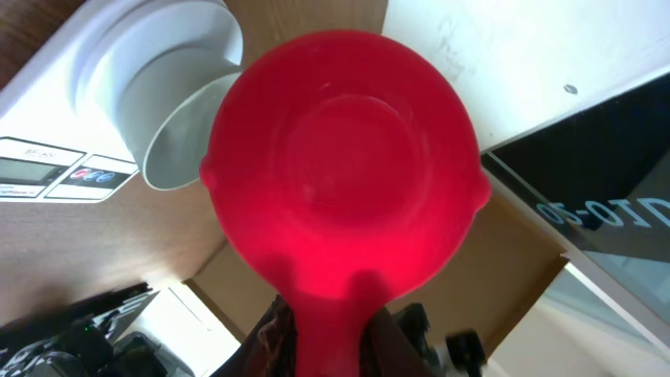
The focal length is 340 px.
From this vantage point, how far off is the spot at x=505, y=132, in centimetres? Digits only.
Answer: 71.7
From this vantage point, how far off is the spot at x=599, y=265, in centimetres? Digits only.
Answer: 96.8
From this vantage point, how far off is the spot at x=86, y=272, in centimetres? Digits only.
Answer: 44.7
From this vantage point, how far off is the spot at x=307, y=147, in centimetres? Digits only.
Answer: 8.4
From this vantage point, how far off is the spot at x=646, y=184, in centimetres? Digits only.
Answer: 61.5
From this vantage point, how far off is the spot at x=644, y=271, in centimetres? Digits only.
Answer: 83.2
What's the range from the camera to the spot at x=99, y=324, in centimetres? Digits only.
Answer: 54.5
